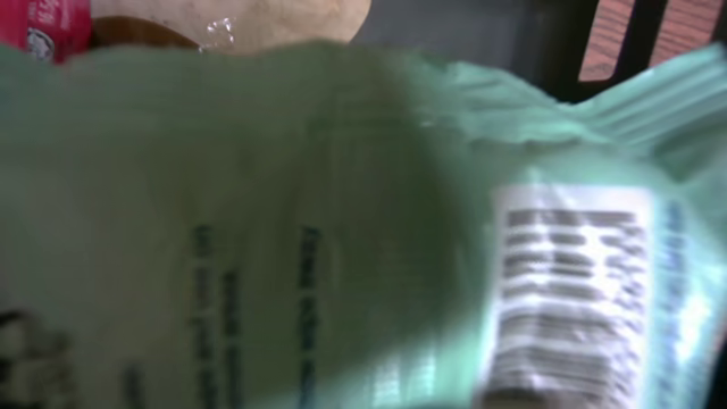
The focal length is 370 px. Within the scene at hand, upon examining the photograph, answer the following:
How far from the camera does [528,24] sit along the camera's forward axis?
125 mm
